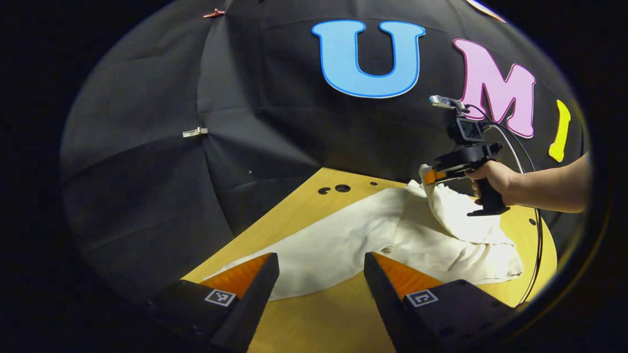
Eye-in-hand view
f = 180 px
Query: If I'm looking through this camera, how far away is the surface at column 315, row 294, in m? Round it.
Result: 0.25 m
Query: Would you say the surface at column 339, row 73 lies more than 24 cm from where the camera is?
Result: yes
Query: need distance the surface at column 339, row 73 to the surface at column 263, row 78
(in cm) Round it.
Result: 28 cm
